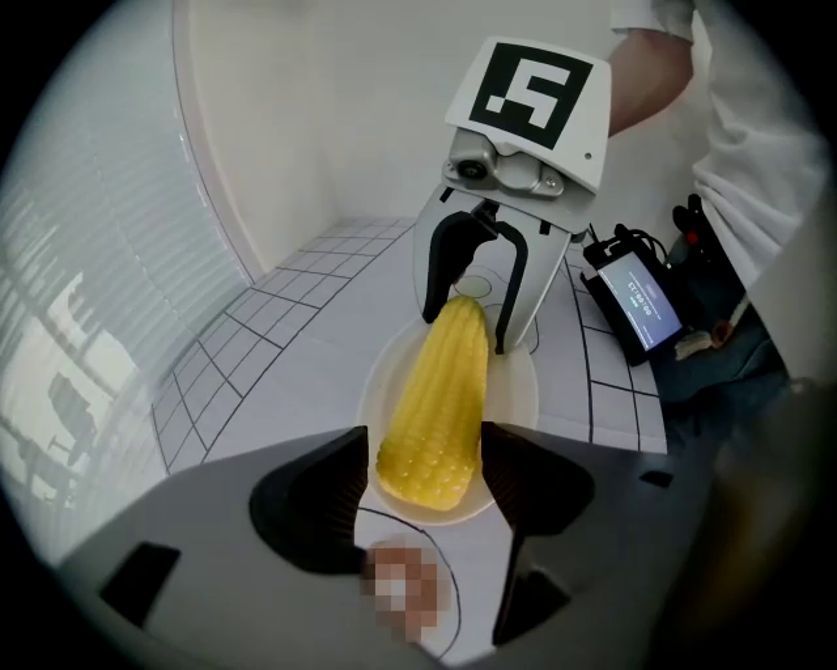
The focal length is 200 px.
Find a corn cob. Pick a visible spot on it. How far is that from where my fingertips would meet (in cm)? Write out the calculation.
Where the fingertips would meet: at (432, 422), depth ≈ 11.0 cm
Corn cob: at (428, 457), depth ≈ 6.4 cm
Forward = object depth - fingertip depth = 6.4 - 11.0 = -4.6 cm
Right of the fingertips ≈ -0.5 cm
Down from the fingertips ≈ -0.8 cm
Distance = √(forward² + right² + down²) = √((-4.6)² + (-0.5)² + (-0.8)²) = 4.7 cm
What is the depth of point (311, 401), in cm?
15.2
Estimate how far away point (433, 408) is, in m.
0.08
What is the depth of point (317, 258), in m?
0.34
